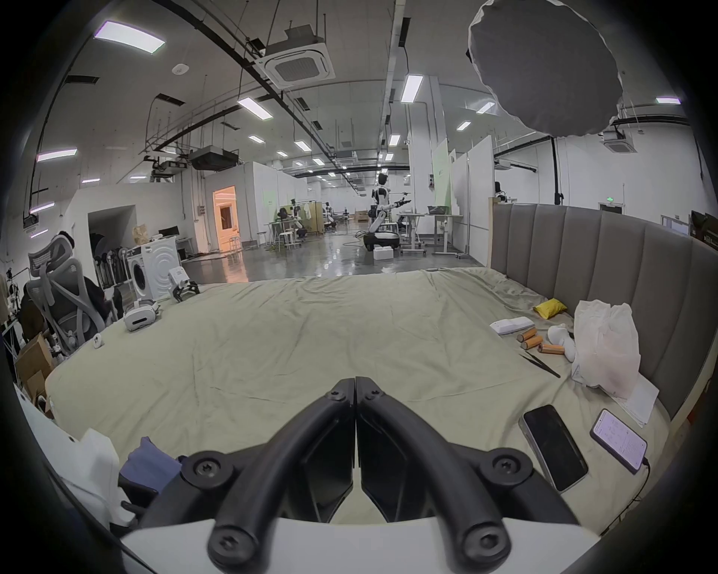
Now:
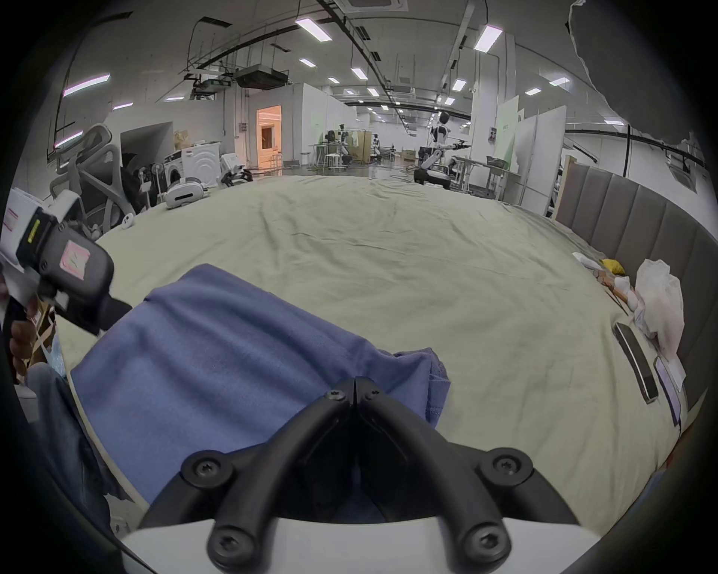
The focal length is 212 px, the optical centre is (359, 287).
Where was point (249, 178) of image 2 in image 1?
[196, 289]
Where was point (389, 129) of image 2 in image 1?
[340, 193]
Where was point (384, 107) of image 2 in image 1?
[331, 174]
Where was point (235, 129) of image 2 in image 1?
[193, 212]
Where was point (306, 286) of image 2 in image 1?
[213, 440]
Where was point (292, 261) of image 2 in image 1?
[206, 417]
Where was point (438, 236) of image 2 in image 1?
[324, 368]
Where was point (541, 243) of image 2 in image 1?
[452, 325]
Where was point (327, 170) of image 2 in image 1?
[282, 249]
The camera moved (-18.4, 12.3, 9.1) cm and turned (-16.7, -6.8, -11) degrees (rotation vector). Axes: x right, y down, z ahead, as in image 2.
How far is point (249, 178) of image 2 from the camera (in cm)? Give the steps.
In image 1: (196, 289)
Lens distortion: too large to triangulate
Estimated depth ~ 90.6 cm
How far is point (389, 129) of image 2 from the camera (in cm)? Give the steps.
In image 1: (340, 193)
Lens distortion: too large to triangulate
Estimated depth ~ 543.9 cm
